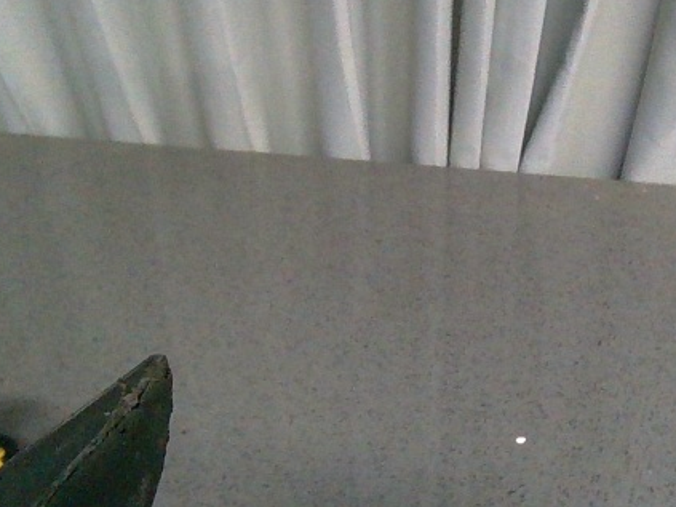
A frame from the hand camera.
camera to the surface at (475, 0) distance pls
54.9 centimetres.
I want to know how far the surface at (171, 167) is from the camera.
72.6 centimetres.
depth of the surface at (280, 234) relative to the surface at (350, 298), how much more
8.8 centimetres.
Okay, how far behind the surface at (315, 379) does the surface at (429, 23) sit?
14.6 centimetres.
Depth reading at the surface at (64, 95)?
80.7 centimetres.
